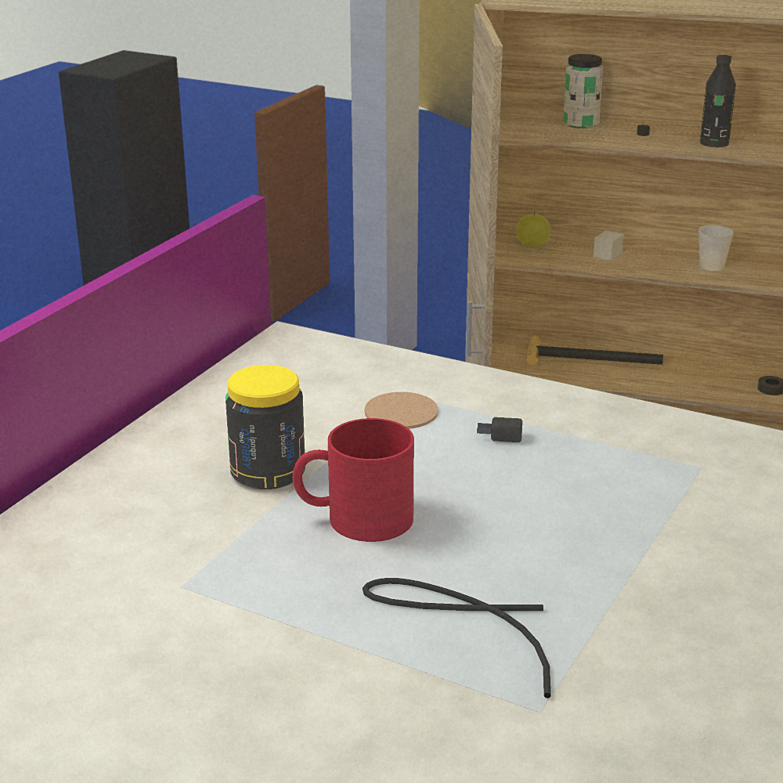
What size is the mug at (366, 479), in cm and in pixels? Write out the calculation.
Physical size: about 12.3 cm
Edge pixels: (293, 479), (413, 479)
Apparent size = 413 - 293 = 120 px
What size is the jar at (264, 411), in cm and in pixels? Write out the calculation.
Physical size: about 13.4 cm
Edge pixels: (262, 365), (268, 488)
Apparent size = sqrt((268 - 262)^2 + (488 - 365)^2) = 123 px
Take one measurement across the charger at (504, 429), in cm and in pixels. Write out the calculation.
Physical size: about 5.0 cm
Edge pixels: (478, 428), (521, 430)
Apparent size = sqrt((521 - 478)^2 + (430 - 428)^2) = 43 px
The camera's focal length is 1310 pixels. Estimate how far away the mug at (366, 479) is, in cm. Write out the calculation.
Depth = focal length * physical size / apparent size = 1310 * 12.3 / 120 = 134.3 cm
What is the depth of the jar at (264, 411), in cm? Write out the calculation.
Depth = focal length * physical size / apparent size = 1310 * 13.4 / 123 = 142.7 cm
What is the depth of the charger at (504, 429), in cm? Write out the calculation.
Depth = focal length * physical size / apparent size = 1310 * 5.0 / 43 = 152.3 cm
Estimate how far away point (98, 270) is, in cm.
419.3
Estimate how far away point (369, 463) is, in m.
1.290
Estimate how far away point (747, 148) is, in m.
2.776
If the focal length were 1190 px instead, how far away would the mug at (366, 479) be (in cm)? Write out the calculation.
Depth = focal length * physical size / apparent size = 1190 * 12.3 / 120 = 122.0 cm
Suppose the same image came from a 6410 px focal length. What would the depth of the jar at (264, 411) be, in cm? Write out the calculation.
Depth = focal length * physical size / apparent size = 6410 * 13.4 / 123 = 698.3 cm
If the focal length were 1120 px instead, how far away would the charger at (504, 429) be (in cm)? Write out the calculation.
Depth = focal length * physical size / apparent size = 1120 * 5.0 / 43 = 130.2 cm
